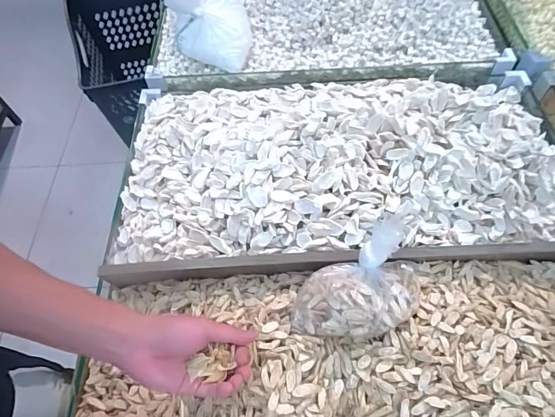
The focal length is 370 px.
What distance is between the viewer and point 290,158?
22.48 inches

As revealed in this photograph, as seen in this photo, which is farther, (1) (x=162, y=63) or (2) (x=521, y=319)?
(1) (x=162, y=63)

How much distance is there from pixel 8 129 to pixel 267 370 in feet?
6.372

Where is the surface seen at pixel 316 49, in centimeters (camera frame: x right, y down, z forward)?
(8.4, -34.8, 80.6)

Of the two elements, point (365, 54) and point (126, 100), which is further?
point (126, 100)

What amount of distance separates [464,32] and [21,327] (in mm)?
944

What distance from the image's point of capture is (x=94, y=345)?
35.0 centimetres

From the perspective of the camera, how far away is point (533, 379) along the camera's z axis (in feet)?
1.333

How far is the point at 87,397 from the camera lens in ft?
1.560

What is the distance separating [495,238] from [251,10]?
708 millimetres

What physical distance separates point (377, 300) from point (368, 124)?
298 mm

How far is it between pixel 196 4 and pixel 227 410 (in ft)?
2.382

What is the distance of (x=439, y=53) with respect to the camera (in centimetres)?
79.5

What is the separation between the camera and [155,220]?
0.580 m

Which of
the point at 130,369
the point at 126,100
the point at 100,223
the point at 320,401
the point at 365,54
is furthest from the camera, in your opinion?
the point at 100,223

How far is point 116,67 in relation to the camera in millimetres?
1556

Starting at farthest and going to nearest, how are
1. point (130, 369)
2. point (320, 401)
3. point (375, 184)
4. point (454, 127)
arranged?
1. point (454, 127)
2. point (375, 184)
3. point (320, 401)
4. point (130, 369)

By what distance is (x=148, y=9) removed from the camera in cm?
142.6

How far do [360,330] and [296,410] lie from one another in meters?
0.110

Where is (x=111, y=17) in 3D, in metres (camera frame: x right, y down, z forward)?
(-0.642, -0.737, 1.422)

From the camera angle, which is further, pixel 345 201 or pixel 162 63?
pixel 162 63

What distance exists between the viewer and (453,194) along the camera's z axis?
55.8cm

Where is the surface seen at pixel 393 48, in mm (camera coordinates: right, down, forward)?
(247, -340, 785)
